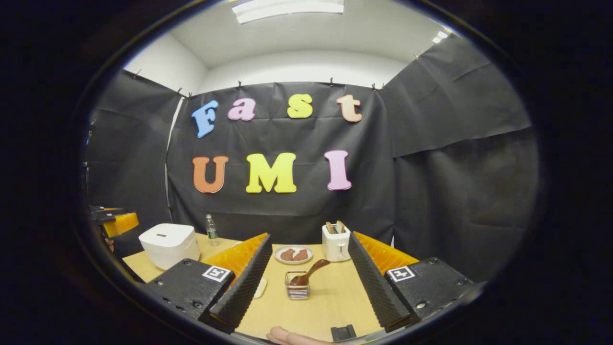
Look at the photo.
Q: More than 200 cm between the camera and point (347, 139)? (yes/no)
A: No.
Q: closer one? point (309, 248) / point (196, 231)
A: Point (309, 248).
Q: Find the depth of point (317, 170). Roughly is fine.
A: Around 106 cm.
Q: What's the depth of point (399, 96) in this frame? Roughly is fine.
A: Around 88 cm.
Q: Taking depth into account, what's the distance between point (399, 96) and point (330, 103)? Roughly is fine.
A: Around 59 cm.
